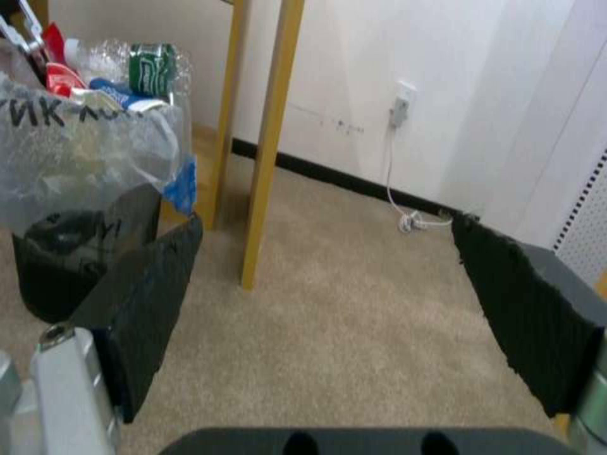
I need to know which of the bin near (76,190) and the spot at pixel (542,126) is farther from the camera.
spot at pixel (542,126)
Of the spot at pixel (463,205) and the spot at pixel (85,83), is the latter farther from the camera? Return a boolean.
False
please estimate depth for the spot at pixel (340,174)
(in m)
1.214
